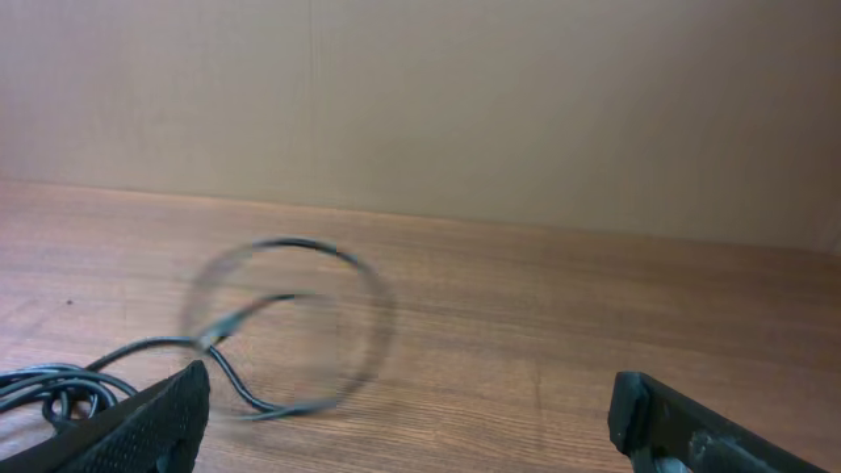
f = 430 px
To be in line with the coil at <38, 386>, the fingertips should slide 27.0 cm left.
The remaining forward travel before the fingers are even with the coil at <38, 386> is 15.5 cm.
